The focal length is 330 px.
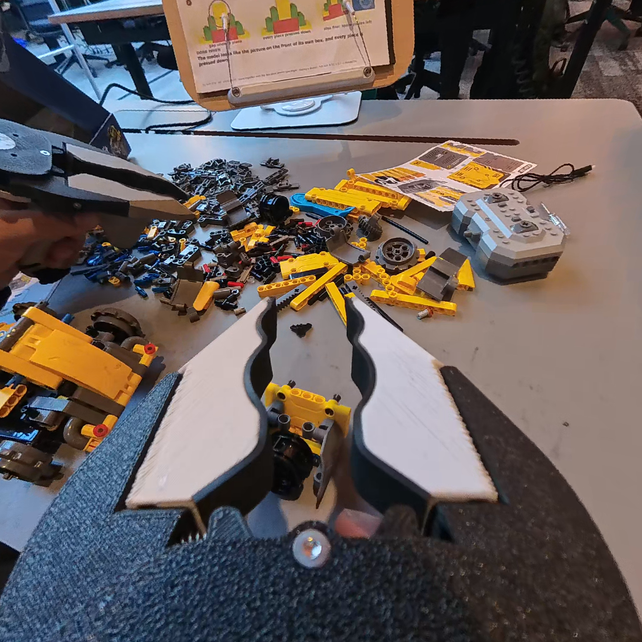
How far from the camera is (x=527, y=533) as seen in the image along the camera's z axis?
0.187 feet

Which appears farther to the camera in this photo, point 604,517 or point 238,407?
point 604,517

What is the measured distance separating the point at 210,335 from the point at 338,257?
140mm

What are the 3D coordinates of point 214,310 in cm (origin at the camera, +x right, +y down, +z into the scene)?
(-10.0, -0.9, 30.7)

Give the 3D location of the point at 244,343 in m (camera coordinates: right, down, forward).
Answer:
(-0.025, 0.007, 0.105)

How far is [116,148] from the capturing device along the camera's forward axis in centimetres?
51.8

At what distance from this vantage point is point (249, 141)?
56.2cm

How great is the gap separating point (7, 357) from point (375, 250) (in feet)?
0.974

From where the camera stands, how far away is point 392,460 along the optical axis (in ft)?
0.225

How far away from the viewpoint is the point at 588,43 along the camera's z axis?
1.498 metres

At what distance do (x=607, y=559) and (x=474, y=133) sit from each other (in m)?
0.573

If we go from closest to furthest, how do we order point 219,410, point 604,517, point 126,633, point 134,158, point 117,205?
point 126,633 → point 219,410 → point 604,517 → point 117,205 → point 134,158

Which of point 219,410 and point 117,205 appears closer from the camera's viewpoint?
point 219,410

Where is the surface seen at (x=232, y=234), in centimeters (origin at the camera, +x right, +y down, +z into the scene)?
(-10.1, -9.6, 37.5)

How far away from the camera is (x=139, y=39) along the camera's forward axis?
1835mm

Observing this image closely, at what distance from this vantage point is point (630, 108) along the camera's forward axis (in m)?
0.508

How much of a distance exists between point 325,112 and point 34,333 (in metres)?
0.582

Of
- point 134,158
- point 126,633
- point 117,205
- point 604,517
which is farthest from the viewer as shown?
point 134,158

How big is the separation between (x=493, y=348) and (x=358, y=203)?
0.210 metres

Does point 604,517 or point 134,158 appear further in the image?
point 134,158

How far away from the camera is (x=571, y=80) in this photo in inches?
62.30

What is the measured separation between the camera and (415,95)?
2.306 m

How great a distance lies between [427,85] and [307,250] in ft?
8.438
